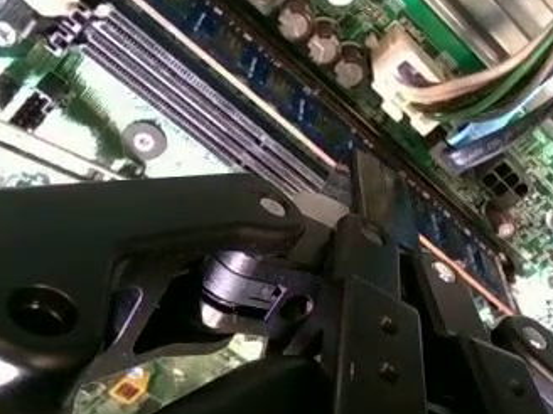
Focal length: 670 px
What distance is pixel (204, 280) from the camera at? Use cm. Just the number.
10.6
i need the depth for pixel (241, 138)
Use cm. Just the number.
18.2
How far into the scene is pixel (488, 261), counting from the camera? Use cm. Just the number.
18.1
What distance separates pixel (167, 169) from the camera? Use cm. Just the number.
19.6
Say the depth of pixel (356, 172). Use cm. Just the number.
14.7
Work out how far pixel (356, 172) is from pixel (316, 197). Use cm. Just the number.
1.7
